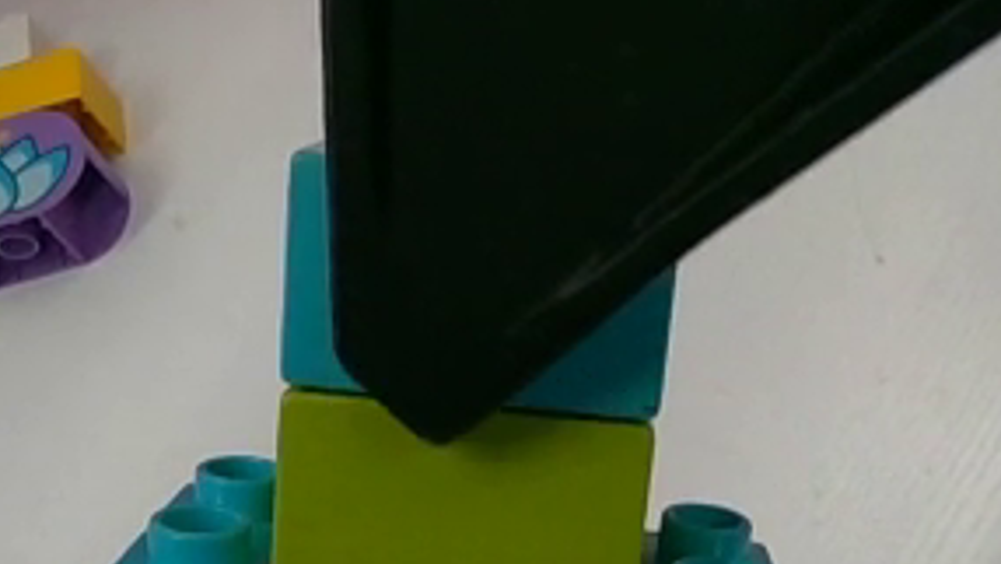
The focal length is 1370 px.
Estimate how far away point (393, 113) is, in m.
0.094
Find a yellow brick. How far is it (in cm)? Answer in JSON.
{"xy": [54, 78], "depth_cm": 41.8}
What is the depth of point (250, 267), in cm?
41.6
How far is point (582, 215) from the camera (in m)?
0.095
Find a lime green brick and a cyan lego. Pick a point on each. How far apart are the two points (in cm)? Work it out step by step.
Lime green brick: pixel (505, 523), depth ~ 11.4 cm
Cyan lego: pixel (614, 373), depth ~ 11.0 cm
Offset in the image plane ~ 1.5 cm
Depth offset = 11.4 - 11.0 = 0.4 cm
Total distance = sqrt(offset in the image plane**2 + depth offset**2) = sqrt(1.5**2 + 0.4**2) = 1.6 cm
